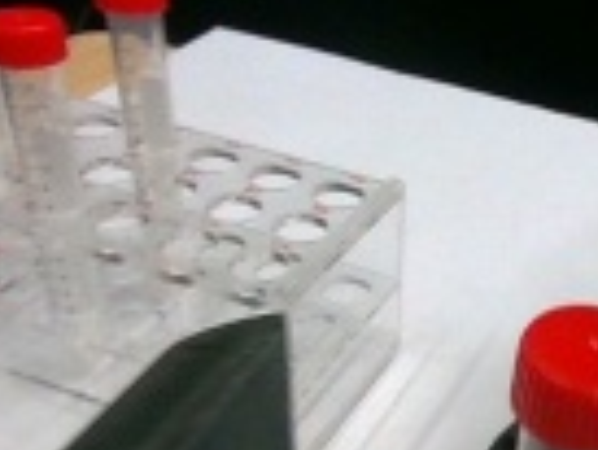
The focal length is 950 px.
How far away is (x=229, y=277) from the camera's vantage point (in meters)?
0.29

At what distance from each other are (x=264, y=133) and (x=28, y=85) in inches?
9.15

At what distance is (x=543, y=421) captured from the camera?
123 millimetres

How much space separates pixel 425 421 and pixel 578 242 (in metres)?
0.14

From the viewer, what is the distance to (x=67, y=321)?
13.38 inches

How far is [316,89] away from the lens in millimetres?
563

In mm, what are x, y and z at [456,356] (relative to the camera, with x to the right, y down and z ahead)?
(59, 50, 359)

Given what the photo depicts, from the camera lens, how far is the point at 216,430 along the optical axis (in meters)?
0.08

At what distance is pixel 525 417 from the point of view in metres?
0.13

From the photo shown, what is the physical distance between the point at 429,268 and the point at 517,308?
1.77 inches

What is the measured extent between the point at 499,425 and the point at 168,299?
0.12 m

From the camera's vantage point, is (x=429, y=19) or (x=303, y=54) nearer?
(x=303, y=54)

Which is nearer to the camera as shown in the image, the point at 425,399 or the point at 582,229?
the point at 425,399

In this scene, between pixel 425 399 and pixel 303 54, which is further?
pixel 303 54

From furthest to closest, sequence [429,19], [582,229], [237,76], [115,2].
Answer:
[429,19]
[237,76]
[582,229]
[115,2]

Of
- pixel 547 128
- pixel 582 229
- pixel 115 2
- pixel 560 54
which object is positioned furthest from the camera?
pixel 560 54

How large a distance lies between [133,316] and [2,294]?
80mm

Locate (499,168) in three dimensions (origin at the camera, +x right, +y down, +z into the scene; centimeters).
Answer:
(10.2, -3.0, 48.3)

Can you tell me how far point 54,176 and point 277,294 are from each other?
8.0 centimetres

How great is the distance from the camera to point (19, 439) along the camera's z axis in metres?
0.33

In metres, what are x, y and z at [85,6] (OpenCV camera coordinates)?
(-0.300, -0.315, 1.565)

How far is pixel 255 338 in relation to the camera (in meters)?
0.10

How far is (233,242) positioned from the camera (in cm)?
30.5
